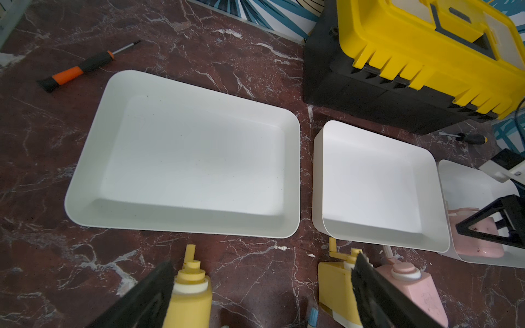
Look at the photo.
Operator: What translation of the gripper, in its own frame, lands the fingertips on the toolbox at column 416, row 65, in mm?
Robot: The gripper should go 210mm right, 87mm up and 217mm forward.
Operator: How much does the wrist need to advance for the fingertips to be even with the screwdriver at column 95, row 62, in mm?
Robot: I'd say 234mm.
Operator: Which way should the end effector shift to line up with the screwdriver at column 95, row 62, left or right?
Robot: Left for the screwdriver at column 95, row 62.
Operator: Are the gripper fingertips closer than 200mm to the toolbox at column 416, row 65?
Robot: No
